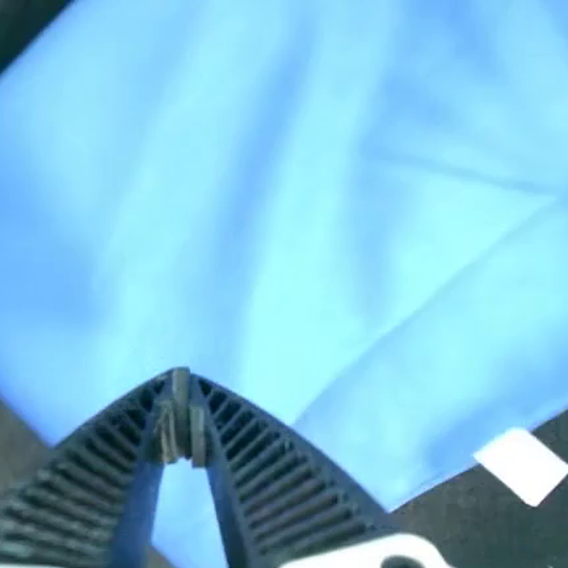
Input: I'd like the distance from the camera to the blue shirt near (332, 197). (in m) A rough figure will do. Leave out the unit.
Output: 0.18
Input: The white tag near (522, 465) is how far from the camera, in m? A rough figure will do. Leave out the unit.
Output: 0.19
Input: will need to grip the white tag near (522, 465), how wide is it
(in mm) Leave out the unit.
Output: 24
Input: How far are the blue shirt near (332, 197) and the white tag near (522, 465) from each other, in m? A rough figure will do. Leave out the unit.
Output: 0.10
